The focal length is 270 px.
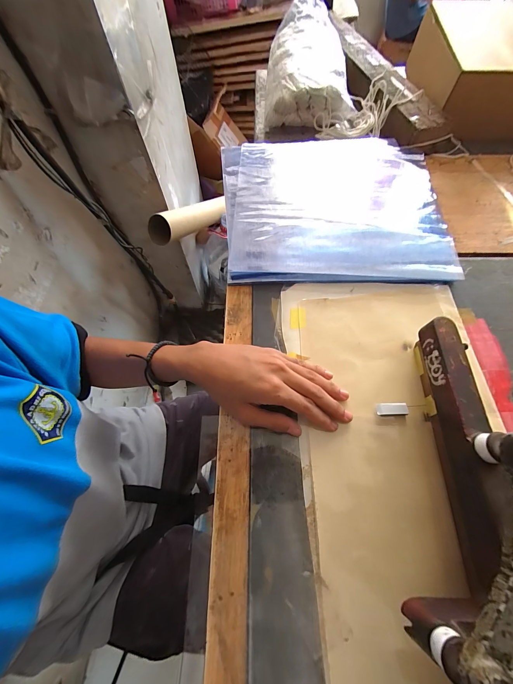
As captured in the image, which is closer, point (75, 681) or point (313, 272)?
point (313, 272)

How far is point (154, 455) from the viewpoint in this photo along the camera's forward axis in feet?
1.615

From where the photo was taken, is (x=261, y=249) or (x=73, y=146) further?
(x=73, y=146)

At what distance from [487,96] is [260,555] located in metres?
0.765

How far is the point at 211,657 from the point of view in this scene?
227mm

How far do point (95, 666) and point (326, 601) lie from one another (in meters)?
1.252

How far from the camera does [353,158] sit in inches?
19.84

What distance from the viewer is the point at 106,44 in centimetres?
52.4

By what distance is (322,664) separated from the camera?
22.1 cm

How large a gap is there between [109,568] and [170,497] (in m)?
0.123

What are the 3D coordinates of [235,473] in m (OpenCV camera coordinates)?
(-0.021, 0.136, 0.282)

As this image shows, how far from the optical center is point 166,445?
1.670 ft

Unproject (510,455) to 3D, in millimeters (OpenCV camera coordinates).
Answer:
(179, 80, 193)

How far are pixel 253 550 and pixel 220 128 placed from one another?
1.462 metres

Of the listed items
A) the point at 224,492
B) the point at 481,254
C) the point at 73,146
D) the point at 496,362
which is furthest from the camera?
the point at 73,146

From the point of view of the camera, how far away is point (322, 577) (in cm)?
24.3

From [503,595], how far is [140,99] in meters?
0.937

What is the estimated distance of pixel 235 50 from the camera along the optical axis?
118.7 cm

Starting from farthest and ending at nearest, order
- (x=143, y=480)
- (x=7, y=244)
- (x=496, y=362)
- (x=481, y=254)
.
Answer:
(x=7, y=244)
(x=143, y=480)
(x=481, y=254)
(x=496, y=362)

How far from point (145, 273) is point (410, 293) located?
1016 millimetres

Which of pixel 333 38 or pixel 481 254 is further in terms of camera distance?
pixel 333 38

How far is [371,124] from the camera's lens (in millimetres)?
513

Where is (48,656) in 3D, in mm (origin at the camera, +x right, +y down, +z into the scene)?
(-270, 408, 354)
